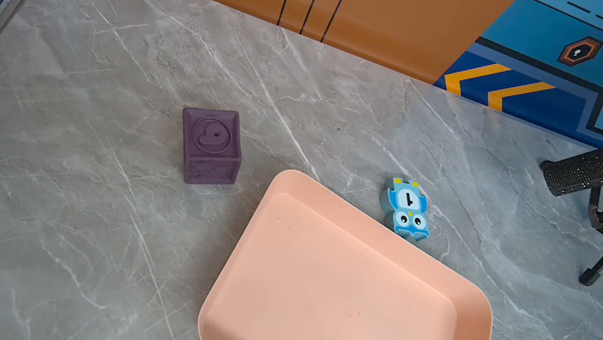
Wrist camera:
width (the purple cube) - 0.054 metres
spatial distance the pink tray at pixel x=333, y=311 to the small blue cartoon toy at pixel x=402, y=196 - 0.156 metres
